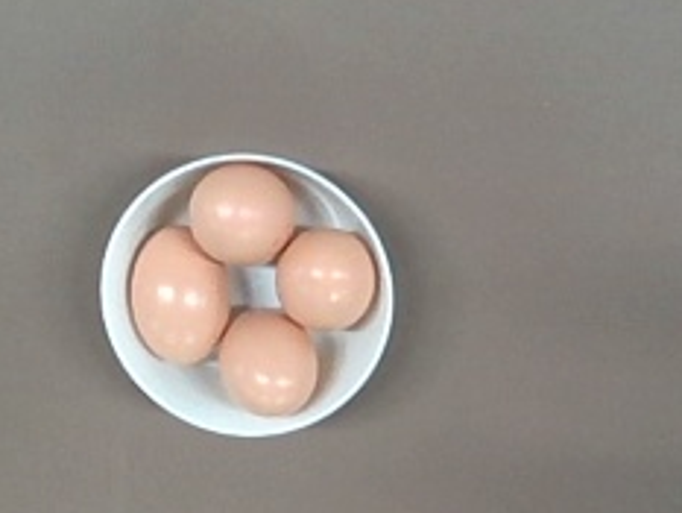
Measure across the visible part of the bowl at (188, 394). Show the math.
Real span ≈ 12.1 cm
Opposite edges: (100, 294), (393, 294)
Apparent span = 393 − 100 = 293 px
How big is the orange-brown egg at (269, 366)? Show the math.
Real span ≈ 4.3 cm
Opposite edges: (269, 312), (269, 414)
Apparent span = 414 − 312 = 102 px
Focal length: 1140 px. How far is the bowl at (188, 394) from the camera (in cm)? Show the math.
Distance from the camera = focal length × real span / apparent span = 1140 × 12.1 / 293 = 47.1 cm
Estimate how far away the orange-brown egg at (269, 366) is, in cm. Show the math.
Distance from the camera = focal length × real span / apparent span = 1140 × 4.3 / 102 = 48.1 cm
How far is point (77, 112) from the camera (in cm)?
48.7
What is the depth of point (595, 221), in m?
0.493
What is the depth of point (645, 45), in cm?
46.9
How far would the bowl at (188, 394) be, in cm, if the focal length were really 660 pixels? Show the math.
Distance from the camera = focal length × real span / apparent span = 660 × 12.1 / 293 = 27.3 cm
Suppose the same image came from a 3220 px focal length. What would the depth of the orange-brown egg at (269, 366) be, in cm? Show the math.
Distance from the camera = focal length × real span / apparent span = 3220 × 4.3 / 102 = 135.7 cm
